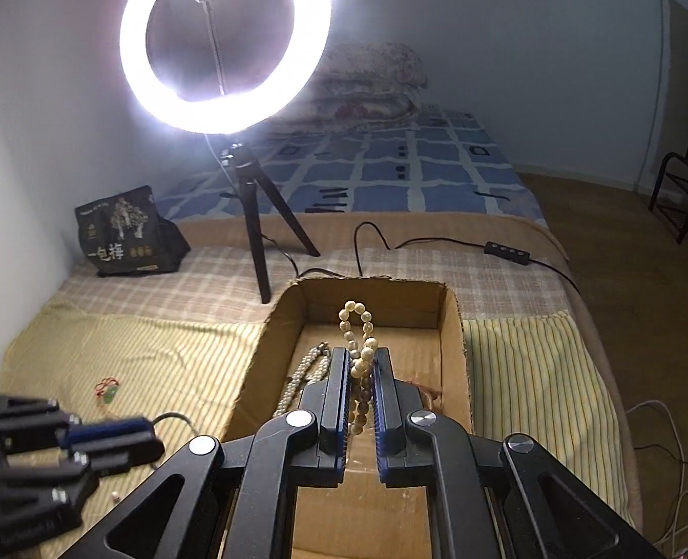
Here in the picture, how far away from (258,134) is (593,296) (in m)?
1.286

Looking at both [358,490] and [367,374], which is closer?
[367,374]

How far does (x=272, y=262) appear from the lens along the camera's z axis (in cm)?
47.1

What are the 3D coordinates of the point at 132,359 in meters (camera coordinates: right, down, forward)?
(-0.283, 0.106, 0.342)

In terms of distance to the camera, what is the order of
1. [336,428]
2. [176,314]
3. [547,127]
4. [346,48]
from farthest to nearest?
[547,127]
[346,48]
[176,314]
[336,428]

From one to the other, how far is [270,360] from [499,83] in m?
1.562

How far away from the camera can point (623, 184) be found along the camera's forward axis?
1252mm

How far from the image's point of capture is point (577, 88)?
1031mm

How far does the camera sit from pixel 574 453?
0.194 metres

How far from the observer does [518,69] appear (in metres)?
1.081

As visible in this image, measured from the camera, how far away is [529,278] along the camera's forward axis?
1.228 feet

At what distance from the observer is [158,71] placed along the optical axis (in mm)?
264

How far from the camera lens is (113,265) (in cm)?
47.6

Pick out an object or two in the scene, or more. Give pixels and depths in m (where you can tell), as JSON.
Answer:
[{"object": "black bag", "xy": [128, 232], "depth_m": 0.451}, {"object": "lit ring light", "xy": [226, 33]}, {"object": "bed", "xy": [392, 166], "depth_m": 0.754}]

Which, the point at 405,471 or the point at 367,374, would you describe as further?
the point at 367,374

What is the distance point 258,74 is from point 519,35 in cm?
145.5

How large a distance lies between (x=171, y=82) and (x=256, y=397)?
0.356 metres

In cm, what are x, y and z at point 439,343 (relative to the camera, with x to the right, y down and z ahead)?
(9.9, 6.7, 31.3)
